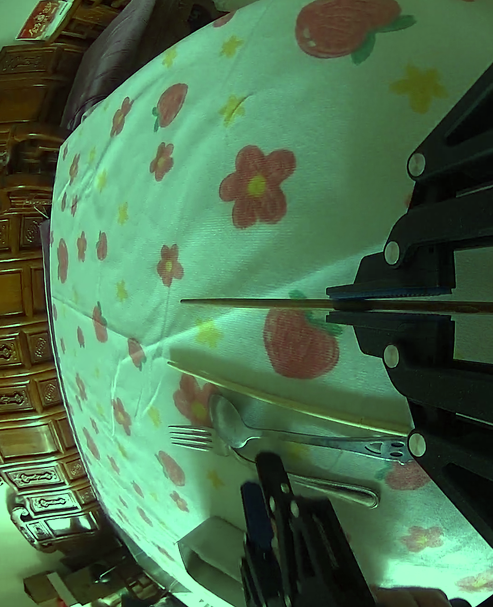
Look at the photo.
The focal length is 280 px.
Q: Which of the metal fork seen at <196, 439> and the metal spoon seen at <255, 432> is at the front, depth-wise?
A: The metal spoon is nearer.
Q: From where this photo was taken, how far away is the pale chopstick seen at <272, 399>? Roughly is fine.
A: Looks like 177 mm.
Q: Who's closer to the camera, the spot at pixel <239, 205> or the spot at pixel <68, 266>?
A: The nearer one is the spot at pixel <239, 205>.
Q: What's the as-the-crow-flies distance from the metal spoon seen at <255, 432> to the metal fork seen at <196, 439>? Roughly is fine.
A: Roughly 77 mm in a straight line.
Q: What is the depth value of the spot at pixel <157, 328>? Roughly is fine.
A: I'd say 247 mm.
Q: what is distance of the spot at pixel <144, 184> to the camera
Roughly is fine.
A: The spot at pixel <144, 184> sits about 237 mm away.
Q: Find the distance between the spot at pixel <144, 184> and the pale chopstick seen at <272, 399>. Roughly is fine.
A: I'd say 214 mm.
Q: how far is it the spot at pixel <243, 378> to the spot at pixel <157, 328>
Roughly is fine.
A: Just about 101 mm.
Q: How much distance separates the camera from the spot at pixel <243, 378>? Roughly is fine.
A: Looks like 190 mm.
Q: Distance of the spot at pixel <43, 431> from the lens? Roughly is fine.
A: The depth is 1004 mm.
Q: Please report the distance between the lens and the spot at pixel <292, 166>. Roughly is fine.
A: About 148 mm from the camera.
